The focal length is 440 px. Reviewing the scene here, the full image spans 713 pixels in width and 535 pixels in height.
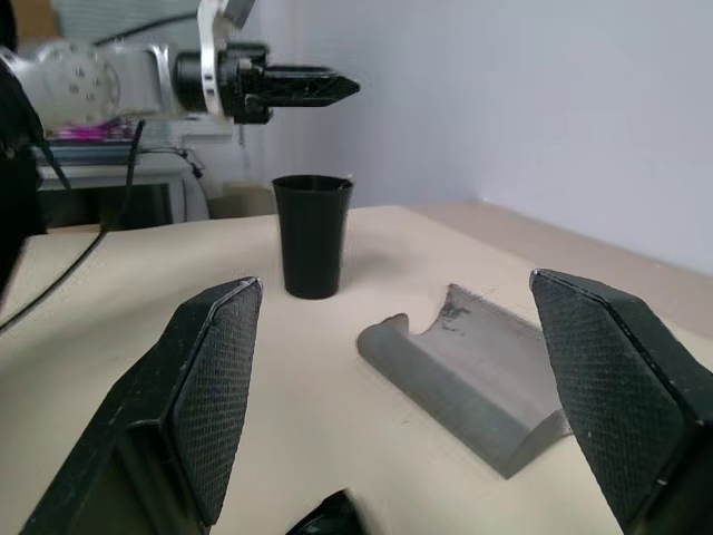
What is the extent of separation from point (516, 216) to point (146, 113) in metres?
0.654

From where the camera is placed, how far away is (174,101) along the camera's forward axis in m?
0.373

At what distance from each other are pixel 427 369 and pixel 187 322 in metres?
0.257

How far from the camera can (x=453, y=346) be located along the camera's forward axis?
1.278 ft

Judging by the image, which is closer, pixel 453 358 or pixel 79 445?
pixel 79 445

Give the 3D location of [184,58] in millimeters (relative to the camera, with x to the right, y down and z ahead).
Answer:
(-138, -174, 363)

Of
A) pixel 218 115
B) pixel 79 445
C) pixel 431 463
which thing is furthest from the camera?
pixel 218 115

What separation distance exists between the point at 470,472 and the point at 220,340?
248 mm

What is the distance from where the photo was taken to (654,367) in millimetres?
62

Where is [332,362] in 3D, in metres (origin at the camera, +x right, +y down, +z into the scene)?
(-0.014, 0.080, 0.367)

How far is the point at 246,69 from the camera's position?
1.190 feet

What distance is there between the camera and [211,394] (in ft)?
0.229

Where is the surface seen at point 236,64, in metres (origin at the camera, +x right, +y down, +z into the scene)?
(-0.094, -0.169, 0.363)

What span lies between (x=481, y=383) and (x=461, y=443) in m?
0.067

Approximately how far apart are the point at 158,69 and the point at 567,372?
0.385 m

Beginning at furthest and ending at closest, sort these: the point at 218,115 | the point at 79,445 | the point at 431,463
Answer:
the point at 218,115
the point at 431,463
the point at 79,445

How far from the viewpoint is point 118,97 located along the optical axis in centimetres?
35.1

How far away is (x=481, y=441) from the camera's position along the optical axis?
269 millimetres

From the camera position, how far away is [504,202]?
0.829 metres

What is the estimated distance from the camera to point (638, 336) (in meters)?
0.067

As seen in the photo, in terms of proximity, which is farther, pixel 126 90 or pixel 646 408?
pixel 126 90

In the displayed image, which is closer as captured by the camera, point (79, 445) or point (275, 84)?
point (79, 445)

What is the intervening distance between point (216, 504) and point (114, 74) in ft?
1.211
